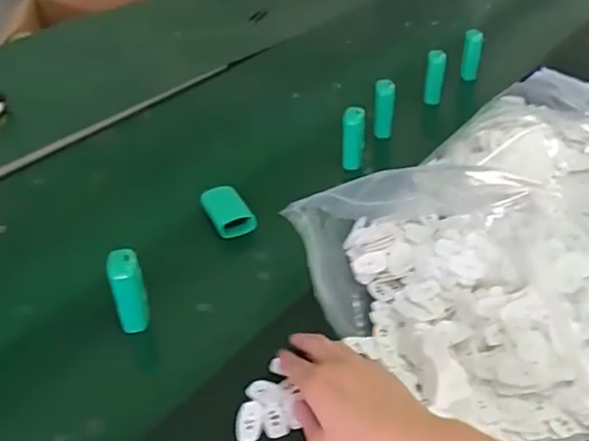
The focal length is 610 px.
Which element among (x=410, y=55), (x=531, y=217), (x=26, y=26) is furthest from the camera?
(x=26, y=26)

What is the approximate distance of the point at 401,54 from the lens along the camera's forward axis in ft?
3.304

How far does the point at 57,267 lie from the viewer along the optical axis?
24.25 inches

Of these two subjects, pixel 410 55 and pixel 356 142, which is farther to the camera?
pixel 410 55

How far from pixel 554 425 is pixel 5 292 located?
477 millimetres

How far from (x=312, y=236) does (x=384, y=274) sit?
0.265 feet

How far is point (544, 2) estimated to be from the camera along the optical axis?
4.124ft

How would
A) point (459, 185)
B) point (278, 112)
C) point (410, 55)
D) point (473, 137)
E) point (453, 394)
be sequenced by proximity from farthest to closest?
point (410, 55) → point (278, 112) → point (473, 137) → point (459, 185) → point (453, 394)

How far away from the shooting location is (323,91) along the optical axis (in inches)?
35.18

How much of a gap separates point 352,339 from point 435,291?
3.65 inches

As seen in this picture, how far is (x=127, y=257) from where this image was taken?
19.69 inches

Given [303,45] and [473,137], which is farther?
[303,45]

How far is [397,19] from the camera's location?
3.725 feet

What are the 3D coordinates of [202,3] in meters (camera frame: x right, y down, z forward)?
(-0.160, -0.381, 1.111)

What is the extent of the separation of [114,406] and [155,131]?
1.305ft

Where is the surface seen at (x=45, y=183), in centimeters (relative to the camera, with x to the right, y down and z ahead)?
(-28.0, -4.1, 71.5)

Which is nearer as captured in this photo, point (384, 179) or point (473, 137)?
point (384, 179)

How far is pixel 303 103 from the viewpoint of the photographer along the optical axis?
869mm

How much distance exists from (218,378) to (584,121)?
474mm

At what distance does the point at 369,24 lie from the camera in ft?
3.640

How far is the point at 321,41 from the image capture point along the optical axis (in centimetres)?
103.1

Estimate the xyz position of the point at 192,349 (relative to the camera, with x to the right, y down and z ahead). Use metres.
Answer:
(-0.095, 0.121, 0.576)

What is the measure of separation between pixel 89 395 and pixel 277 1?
892mm
